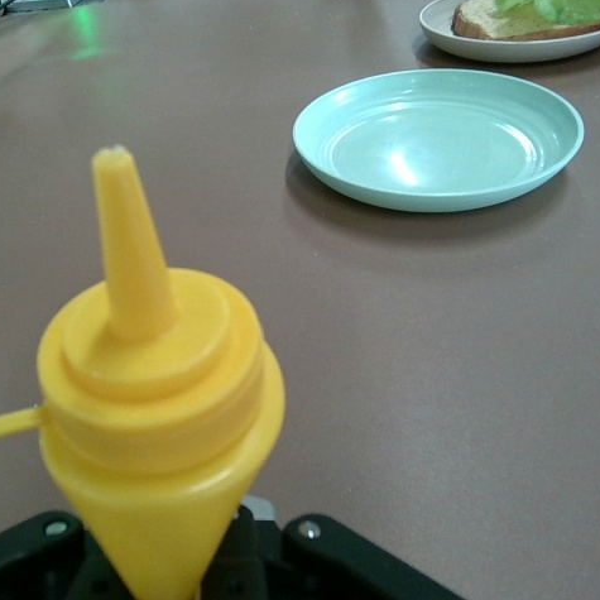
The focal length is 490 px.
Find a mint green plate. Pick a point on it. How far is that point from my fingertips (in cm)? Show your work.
Where the fingertips would meet: at (200, 478), depth ≈ 16.4 cm
Mint green plate: at (430, 139), depth ≈ 38.3 cm
Forward = object depth - fingertip depth = 38.3 - 16.4 = 21.9 cm
Right of the fingertips ≈ 16.6 cm
Down from the fingertips ≈ -18.6 cm
Straight-line distance = √(forward² + right² + down²) = √(21.9² + 16.6² + (-18.6)²) = 33.2 cm
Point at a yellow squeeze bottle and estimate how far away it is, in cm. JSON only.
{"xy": [161, 380], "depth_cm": 7.6}
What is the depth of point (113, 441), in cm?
7.8
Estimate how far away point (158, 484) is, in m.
0.08
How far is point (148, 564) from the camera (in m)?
0.09
